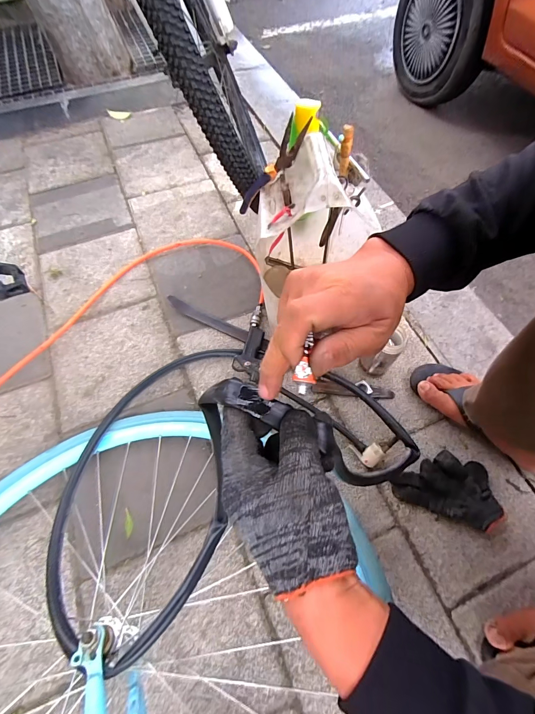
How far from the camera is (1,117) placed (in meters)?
1.05

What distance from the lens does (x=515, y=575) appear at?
0.52 metres

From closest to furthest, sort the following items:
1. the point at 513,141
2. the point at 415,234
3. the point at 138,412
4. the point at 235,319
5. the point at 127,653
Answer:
the point at 415,234 → the point at 127,653 → the point at 138,412 → the point at 235,319 → the point at 513,141

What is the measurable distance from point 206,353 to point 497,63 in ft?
4.84

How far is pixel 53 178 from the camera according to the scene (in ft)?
3.17

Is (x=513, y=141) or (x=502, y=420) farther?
(x=513, y=141)

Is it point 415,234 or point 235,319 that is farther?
point 235,319

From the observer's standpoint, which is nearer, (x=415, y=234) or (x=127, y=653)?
(x=415, y=234)

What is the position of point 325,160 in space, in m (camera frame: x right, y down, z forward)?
(0.081, -0.275, 0.462)

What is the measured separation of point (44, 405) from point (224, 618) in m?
0.51

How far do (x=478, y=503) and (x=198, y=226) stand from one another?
34.21 inches

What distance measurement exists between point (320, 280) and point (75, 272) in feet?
2.52

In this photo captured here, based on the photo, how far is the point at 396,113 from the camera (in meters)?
1.45

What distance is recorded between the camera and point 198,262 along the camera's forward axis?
32.43 inches

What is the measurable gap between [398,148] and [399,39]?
1.627 ft

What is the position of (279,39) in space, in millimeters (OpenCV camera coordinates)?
(61, -1655, 1718)

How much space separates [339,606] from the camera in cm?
20.6

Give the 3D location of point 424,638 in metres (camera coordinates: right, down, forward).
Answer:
(0.103, 0.185, 0.217)

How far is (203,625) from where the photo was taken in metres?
0.49

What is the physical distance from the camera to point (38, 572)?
0.52 meters

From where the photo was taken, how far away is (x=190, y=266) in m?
0.82

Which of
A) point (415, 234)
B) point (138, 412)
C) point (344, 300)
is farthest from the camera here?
point (138, 412)

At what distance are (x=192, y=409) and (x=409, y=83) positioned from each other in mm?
1694
